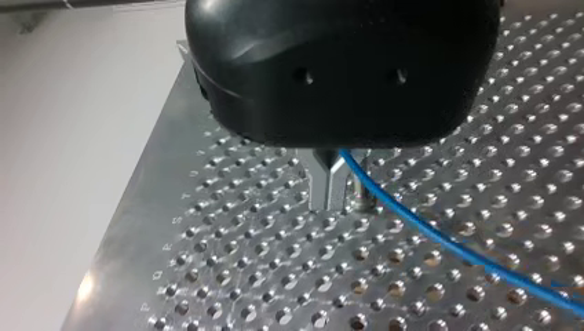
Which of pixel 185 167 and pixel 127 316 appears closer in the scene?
pixel 127 316

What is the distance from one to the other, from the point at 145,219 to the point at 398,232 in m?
0.169

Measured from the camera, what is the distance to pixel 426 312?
0.220 meters

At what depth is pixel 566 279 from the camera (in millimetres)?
218

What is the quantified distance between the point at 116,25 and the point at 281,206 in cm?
43.7

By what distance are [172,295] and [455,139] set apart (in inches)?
8.22

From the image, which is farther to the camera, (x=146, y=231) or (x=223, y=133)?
(x=223, y=133)

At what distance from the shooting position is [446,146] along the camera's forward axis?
0.930 ft

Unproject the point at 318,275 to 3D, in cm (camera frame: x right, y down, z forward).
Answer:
(1.3, 5.6, 24.2)

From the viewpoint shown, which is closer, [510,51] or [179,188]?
[179,188]

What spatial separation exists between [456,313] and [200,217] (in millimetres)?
166

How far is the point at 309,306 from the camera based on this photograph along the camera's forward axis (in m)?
0.232

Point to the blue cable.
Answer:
(441, 242)

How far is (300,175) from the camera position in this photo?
0.955 feet

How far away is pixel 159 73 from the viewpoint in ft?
1.566

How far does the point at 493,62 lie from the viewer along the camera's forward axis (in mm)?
328

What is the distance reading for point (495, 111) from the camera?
0.971 ft

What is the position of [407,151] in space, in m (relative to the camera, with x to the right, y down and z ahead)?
(0.076, -0.019, 0.287)
